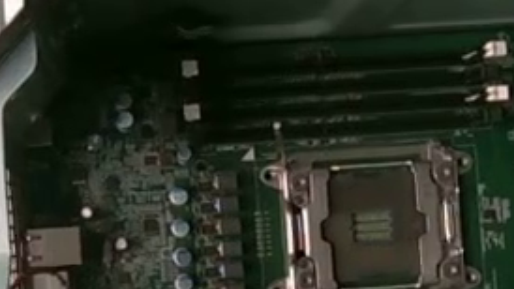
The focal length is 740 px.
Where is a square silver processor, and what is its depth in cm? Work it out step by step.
Position in the image: (374, 239)
Opposite edges: (286, 233), (458, 220)
Apparent size = sqrt((458 - 286)^2 + (233 - 220)^2) = 172 px
Physical size: about 8.3 cm
Depth = focal length * physical size / apparent size = 740 * 8.3 / 172 = 35.7 cm
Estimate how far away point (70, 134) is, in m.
0.353
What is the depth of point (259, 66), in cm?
35.3
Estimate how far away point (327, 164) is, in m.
0.352
